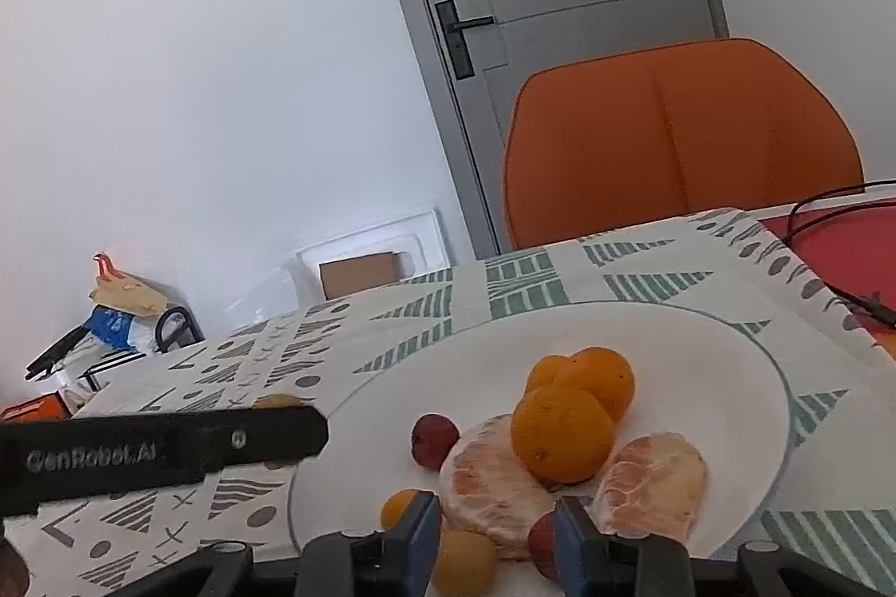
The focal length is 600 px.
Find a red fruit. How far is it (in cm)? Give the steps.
Position in the image: (434, 439)
Edge pixels: (417, 464), (445, 417)
Size in the image = √((445 - 417)² + (464 - 417)²) = 55 px
Actual size ≈ 2.6 cm
Distance = focal length × actual size / size in the image = 600 × 2.6 / 55 = 28.4 cm
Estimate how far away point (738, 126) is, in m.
0.70
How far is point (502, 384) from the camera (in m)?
0.31
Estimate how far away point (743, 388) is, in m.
0.23
